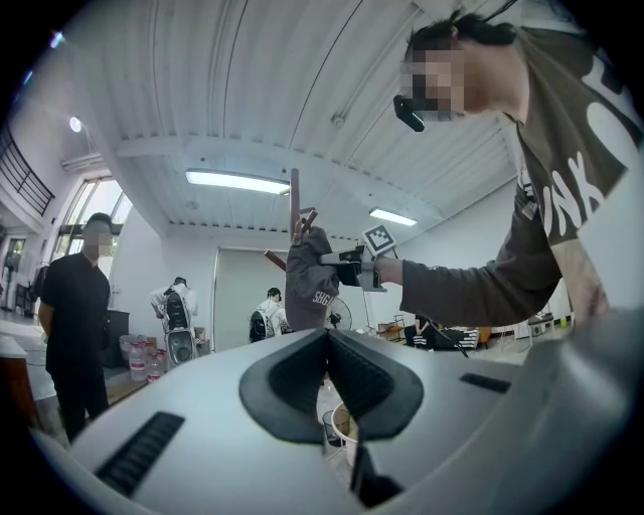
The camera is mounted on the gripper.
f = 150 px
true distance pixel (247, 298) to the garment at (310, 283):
3.05 meters
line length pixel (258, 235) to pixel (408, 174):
3.10 meters
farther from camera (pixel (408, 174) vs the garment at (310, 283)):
Pixel (408, 174)
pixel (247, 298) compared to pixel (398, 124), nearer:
Pixel (398, 124)
